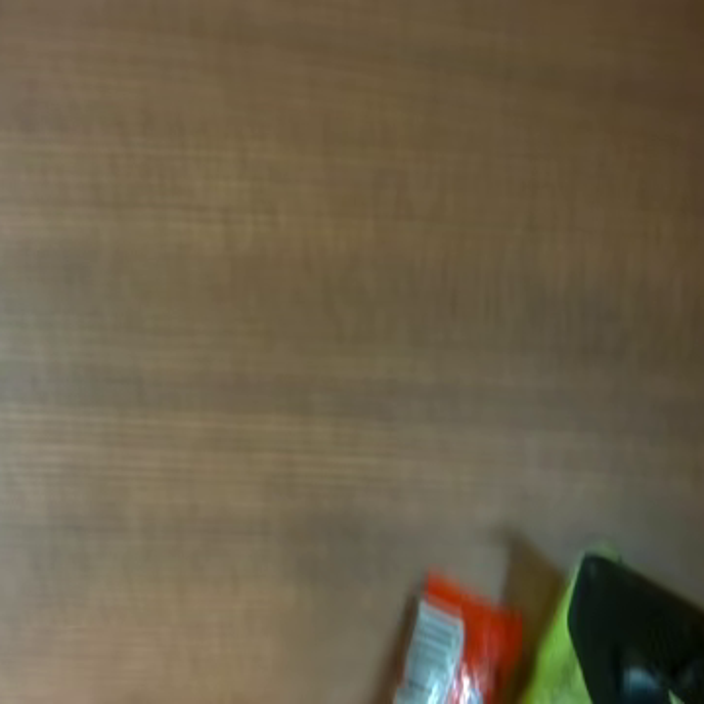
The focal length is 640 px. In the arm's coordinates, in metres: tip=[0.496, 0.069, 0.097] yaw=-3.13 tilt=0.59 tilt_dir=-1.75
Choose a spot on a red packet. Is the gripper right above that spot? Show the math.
Red packet: at (464, 634)
Spot straight below the gripper: (224, 509)
Gap right in the image: about 0.075 m
Gap up in the image: about -0.038 m
Image right, in the arm's axes = (cos(yaw), sin(yaw)) = (cos(-3.13), sin(-3.13)) = (-1.000, -0.012)
Image up, in the arm's axes = (-sin(yaw), cos(yaw)) = (0.012, -1.000)
Move = gap right * image right + gap up * image up = 0.075 * (-1.000, -0.012) + (-0.038) * (0.012, -1.000) = (-0.075, 0.037) m
Goal = tip + move = (0.496, 0.069) + (-0.075, 0.037) = (0.421, 0.106) m
Length of the move = sqrt((-0.075)^2 + 0.037^2) = 0.084 m
Lined up (within 0.02 m)? 0.084 >= 0.02, so no
